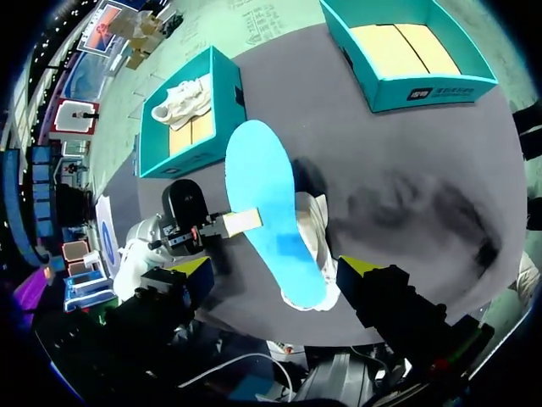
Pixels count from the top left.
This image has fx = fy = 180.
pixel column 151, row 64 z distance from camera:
2186 mm
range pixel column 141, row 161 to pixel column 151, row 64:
3591 mm
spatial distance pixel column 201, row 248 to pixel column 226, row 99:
336 mm
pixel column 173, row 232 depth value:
201 mm
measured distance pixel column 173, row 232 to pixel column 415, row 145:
481 mm
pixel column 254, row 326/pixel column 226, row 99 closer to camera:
Pixel column 226, row 99
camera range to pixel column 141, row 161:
480 mm
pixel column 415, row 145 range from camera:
299 mm
